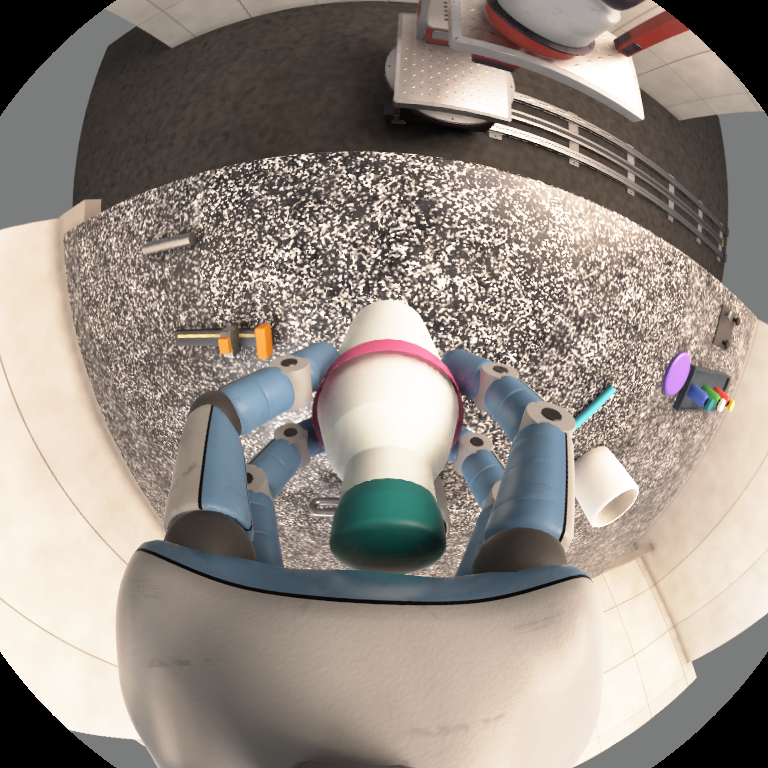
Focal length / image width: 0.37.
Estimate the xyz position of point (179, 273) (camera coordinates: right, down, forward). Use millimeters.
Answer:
(-305, -165, 321)

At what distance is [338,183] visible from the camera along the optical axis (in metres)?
0.279

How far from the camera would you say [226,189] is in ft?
0.891

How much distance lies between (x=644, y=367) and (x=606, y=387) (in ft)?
0.365

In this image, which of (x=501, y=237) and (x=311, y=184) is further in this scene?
(x=501, y=237)

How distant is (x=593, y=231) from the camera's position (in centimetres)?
28.9

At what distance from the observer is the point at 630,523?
678 millimetres

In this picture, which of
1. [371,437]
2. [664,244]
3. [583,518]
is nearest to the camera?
[371,437]

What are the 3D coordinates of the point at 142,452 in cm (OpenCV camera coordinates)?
(-58.9, 16.7, 49.7)

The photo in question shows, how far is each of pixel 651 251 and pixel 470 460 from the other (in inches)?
20.48

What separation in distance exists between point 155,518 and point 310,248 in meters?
0.991

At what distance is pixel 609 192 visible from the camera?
85.7cm

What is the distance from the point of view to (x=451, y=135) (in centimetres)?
82.5

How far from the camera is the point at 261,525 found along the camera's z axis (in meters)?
0.078

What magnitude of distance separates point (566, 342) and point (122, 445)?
0.988 m

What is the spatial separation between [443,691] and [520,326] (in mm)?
411

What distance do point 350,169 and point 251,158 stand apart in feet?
3.515

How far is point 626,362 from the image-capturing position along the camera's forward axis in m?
0.384

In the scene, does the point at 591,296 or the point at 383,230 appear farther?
the point at 591,296

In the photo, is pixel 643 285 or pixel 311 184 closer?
pixel 311 184

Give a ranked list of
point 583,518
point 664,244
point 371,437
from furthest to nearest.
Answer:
point 583,518
point 664,244
point 371,437

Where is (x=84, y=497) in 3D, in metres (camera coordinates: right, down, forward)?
(-0.763, 0.289, 0.380)

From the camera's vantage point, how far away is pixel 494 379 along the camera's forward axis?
0.101 meters
